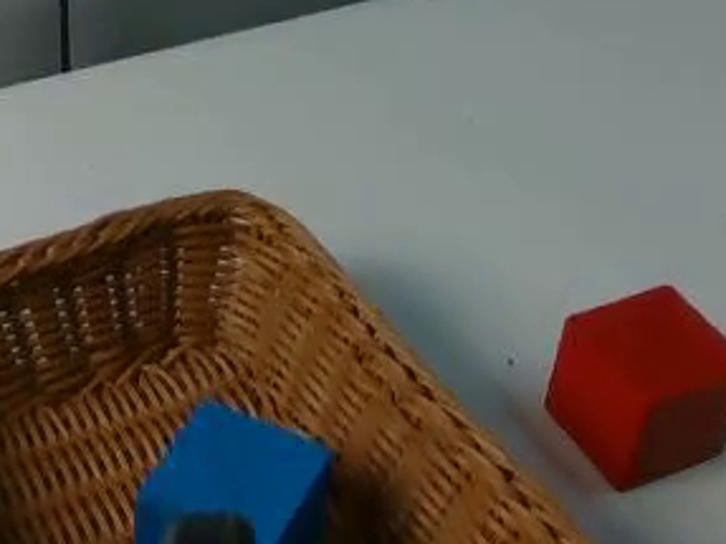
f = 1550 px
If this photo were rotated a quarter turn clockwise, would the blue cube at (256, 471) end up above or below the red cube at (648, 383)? above
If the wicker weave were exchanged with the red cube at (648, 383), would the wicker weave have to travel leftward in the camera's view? no
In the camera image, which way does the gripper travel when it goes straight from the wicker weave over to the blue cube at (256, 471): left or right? right
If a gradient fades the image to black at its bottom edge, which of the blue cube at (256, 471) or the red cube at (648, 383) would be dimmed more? the blue cube
